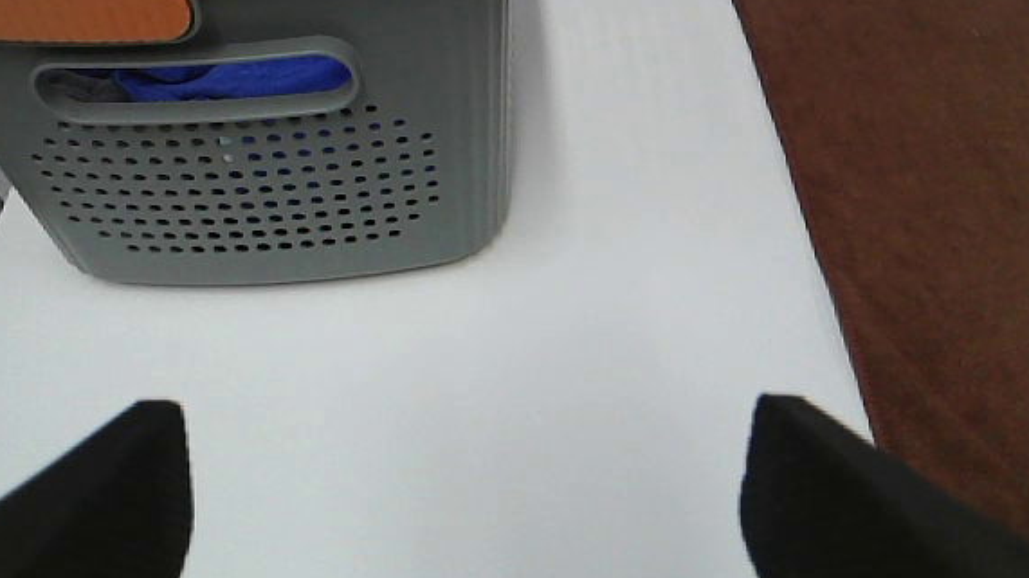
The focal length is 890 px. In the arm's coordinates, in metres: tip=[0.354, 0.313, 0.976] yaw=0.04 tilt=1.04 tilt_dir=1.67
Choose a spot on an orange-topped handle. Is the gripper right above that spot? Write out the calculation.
Orange-topped handle: at (38, 6)
Spot straight below the gripper: below the picture
Gap right in the picture ≈ -0.146 m
Gap up in the picture ≈ 0.190 m
Picture right, in the arm's axes = (cos(yaw), sin(yaw)) = (cos(0.04), sin(0.04)) = (0.999, 0.040)
Picture up, in the arm's axes = (-sin(yaw), cos(yaw)) = (-0.040, 0.999)
Move = gap right · picture right + gap up · picture up = -0.146 · (0.999, 0.040) + 0.190 · (-0.040, 0.999) = (-0.153, 0.184) m
Goal = tip + move = (0.354, 0.313) + (-0.153, 0.184) = (0.201, 0.497) m
Distance to move = √((-0.153)² + 0.184²) = 0.239 m
Lined up (within 0.02 m)? 0.239 ≥ 0.02, so no
